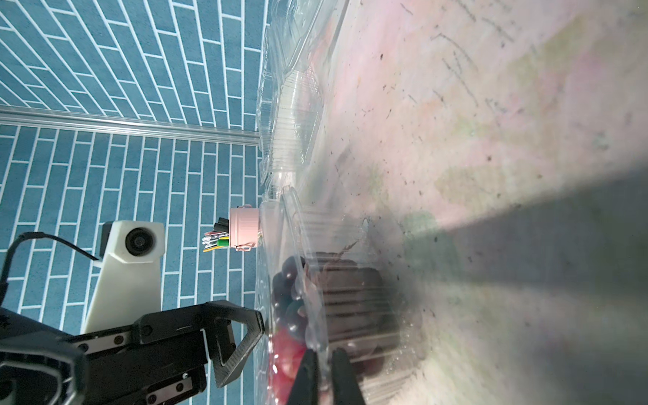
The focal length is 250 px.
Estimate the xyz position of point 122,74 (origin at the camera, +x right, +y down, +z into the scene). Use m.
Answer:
(-0.480, -0.282, 0.593)

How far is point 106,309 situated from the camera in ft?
0.55

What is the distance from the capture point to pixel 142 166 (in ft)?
2.40

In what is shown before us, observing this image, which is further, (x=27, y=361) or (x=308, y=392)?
(x=27, y=361)

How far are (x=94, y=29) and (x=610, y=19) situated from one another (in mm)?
723

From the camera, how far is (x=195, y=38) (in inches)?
20.65

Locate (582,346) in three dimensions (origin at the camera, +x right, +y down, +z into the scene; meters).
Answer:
(0.067, 0.035, 0.065)

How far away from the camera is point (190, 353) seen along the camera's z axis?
19.3cm

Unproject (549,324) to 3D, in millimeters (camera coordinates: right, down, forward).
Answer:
(65, 33, 72)

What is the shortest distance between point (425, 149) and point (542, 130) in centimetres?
5.0

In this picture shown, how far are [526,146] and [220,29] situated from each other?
597 mm

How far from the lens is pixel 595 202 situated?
0.07 metres

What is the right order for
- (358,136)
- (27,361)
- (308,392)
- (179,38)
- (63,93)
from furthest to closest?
(63,93)
(179,38)
(358,136)
(27,361)
(308,392)

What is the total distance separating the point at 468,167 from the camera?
10.0 centimetres

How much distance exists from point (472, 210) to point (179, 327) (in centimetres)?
21.7

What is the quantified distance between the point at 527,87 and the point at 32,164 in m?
1.04

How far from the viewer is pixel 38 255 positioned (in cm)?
61.1

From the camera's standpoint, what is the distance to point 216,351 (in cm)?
19.6

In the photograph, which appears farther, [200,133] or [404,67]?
[200,133]

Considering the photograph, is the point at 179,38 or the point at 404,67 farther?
the point at 179,38

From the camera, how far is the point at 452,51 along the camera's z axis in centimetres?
11.0

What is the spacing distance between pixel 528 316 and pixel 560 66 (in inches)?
2.70

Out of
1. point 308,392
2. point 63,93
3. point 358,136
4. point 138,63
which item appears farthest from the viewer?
point 63,93
